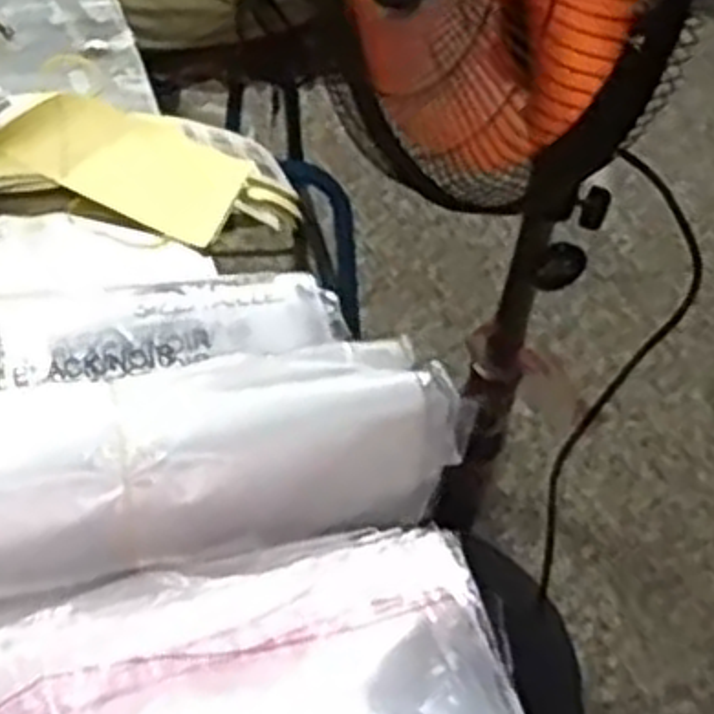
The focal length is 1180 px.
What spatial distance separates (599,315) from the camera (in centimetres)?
173.6

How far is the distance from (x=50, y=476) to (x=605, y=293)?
1.419 meters

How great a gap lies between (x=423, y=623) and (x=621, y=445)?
1224 mm

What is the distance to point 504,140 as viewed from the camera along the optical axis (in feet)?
2.416

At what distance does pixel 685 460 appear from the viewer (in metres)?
1.557

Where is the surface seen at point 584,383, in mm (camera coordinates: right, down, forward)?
(307, 31, 1666)

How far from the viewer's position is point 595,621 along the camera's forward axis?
136.5cm

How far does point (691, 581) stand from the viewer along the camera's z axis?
1436 mm

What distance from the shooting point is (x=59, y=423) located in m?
0.431

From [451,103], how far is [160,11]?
0.441 m

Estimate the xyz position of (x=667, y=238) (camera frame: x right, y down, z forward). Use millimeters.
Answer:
(468, -183, 1835)

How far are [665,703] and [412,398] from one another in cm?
94.8

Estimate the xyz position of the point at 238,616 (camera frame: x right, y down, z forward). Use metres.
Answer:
(-0.039, 0.082, 0.394)

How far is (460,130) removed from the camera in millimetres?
747

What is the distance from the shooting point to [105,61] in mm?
722

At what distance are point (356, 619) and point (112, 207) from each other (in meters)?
0.312

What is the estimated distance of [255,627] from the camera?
1.273 feet

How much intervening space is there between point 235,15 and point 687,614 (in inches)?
32.50
